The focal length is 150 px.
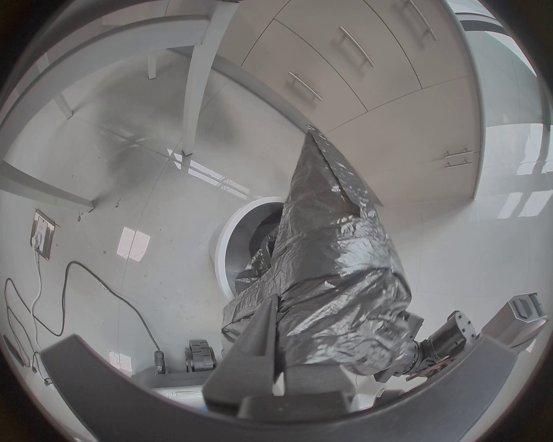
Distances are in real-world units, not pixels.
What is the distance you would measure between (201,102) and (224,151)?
25.2cm

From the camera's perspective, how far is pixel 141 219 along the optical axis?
1.046 ft

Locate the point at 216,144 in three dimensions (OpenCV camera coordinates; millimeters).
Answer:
(-202, -261, 448)

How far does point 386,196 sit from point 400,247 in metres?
0.358

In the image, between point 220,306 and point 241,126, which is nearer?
point 220,306

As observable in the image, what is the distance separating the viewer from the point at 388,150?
0.544m

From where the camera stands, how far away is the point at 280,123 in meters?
0.609

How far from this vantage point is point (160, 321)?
1.033ft

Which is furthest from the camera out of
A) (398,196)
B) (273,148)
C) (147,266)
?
(398,196)

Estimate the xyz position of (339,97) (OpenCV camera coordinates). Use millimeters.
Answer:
(228, -451, 416)

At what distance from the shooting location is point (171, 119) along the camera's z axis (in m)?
0.360

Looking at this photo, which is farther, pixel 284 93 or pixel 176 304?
pixel 284 93

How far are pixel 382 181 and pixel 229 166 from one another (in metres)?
0.841

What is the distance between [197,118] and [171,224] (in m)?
0.283

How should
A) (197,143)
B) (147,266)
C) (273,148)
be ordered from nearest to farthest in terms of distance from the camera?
(147,266) < (197,143) < (273,148)

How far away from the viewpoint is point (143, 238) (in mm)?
318

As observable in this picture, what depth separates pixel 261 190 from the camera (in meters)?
0.536

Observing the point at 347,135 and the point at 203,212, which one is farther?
the point at 347,135

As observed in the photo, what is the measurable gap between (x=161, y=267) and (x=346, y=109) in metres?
0.816

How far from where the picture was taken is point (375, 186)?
0.830 m

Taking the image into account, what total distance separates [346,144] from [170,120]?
2.381ft

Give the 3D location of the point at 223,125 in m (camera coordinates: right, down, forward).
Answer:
(-0.192, -0.349, 0.461)

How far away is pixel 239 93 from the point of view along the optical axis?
0.498 m
